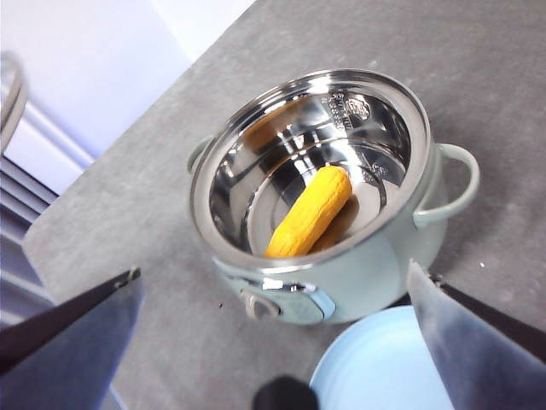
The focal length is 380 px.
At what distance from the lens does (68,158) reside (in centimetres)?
133.0

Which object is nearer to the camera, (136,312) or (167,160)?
(136,312)

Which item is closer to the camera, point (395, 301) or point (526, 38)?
point (395, 301)

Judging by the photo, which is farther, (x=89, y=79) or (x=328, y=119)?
(x=89, y=79)

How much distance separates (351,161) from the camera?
452mm

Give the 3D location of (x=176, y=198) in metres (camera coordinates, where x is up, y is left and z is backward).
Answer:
(0.008, 0.166, -0.614)

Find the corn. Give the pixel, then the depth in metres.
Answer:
(310, 212), 0.381 metres

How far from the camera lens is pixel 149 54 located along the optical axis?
1.336 meters

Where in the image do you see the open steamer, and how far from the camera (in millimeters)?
(341,273), 303 millimeters

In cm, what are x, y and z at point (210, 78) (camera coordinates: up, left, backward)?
(25.6, 14.2, -78.6)

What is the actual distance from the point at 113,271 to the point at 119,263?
1.4cm

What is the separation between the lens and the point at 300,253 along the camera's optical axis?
372 millimetres

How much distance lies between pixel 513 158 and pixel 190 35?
121.0 cm

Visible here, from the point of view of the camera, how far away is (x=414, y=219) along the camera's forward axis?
11.85 inches

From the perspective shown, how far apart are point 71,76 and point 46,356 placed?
54.16 inches

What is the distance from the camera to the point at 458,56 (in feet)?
1.767

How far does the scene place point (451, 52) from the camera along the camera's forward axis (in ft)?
1.803

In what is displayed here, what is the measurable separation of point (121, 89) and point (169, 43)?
0.231 m

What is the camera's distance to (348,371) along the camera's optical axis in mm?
358
